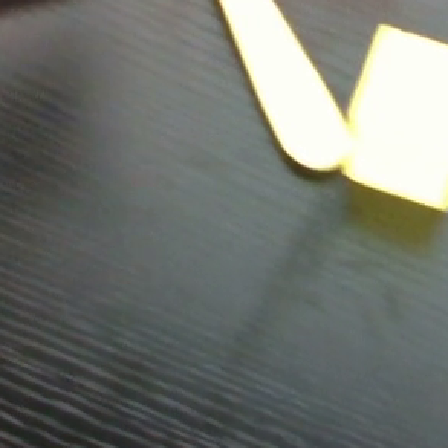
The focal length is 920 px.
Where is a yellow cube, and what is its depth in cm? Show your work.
Location: (421, 94)
Edges: (388, 193), (437, 42)
Apparent span = sqrt((437 - 388)^2 + (193 - 42)^2) = 159 px
Actual span: about 5.1 cm
Distance from the camera = focal length * actual span / apparent span = 920 * 5.1 / 159 = 29.5 cm
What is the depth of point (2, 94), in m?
0.315
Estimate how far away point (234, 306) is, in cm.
28.9
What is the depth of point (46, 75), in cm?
32.0
